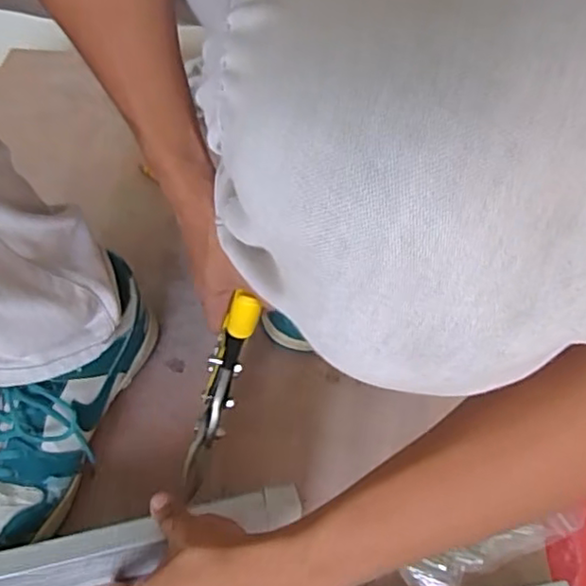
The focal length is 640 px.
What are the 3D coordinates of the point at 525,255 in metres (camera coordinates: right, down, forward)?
(0.054, -0.008, 0.150)

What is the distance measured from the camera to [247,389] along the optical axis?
0.56m

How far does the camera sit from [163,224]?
687 mm

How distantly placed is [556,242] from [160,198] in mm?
618

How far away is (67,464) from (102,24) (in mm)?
293

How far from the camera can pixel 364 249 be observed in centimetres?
14.7

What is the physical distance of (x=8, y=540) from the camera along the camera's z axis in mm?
416

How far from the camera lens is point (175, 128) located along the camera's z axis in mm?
411

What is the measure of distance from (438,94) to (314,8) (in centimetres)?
4.2

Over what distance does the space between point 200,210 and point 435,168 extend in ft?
1.08

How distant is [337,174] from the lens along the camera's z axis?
0.472 ft

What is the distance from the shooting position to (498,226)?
0.477 ft

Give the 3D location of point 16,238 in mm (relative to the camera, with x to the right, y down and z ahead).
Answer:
(-177, -32, 413)

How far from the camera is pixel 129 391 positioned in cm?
54.0

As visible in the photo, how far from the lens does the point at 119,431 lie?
0.52 metres

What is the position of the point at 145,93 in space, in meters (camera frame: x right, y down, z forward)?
(-0.085, -0.113, 0.384)

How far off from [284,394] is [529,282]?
427 mm

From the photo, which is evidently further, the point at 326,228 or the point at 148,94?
the point at 148,94
